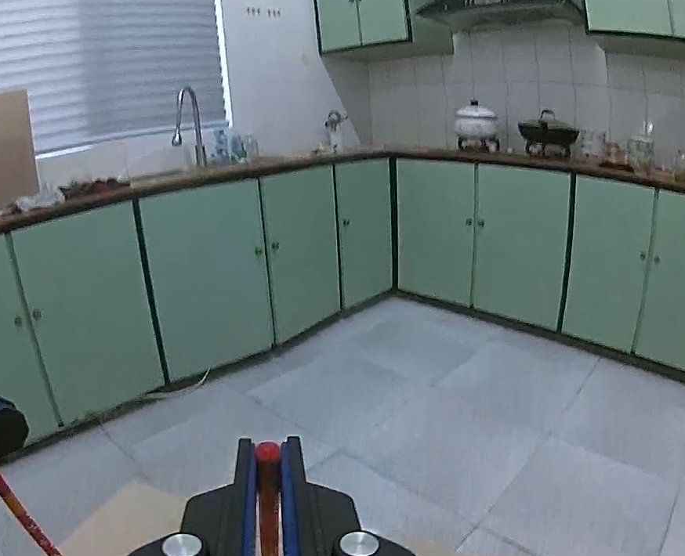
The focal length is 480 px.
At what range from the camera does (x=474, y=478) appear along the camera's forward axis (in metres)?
1.236

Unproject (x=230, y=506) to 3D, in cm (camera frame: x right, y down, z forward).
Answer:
(-2.2, 4.6, 8.8)

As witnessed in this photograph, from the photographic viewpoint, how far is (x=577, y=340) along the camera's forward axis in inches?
76.70

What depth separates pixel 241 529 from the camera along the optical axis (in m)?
0.081

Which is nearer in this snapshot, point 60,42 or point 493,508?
point 493,508

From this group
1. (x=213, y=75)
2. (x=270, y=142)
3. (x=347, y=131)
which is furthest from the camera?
(x=347, y=131)

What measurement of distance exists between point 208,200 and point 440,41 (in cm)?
165.6

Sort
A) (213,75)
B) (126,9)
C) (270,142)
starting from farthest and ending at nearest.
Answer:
(270,142)
(213,75)
(126,9)

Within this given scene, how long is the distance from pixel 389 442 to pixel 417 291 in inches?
47.74

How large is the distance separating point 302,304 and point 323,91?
1.366 m

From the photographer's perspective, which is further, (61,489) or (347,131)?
(347,131)

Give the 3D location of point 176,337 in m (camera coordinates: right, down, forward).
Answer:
(-0.586, 0.210, 1.633)

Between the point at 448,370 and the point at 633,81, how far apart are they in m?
1.682

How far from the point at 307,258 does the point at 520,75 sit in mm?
1533

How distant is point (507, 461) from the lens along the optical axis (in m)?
1.295

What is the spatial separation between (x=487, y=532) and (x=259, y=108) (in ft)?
7.090

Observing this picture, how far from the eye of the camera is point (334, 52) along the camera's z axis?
2577 millimetres

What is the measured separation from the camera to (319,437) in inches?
56.79

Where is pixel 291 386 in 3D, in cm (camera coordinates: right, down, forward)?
(-18.4, 40.0, 174.5)

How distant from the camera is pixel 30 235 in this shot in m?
1.195

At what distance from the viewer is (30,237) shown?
1195mm

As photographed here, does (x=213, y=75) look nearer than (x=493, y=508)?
No

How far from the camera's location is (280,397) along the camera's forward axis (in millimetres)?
1664
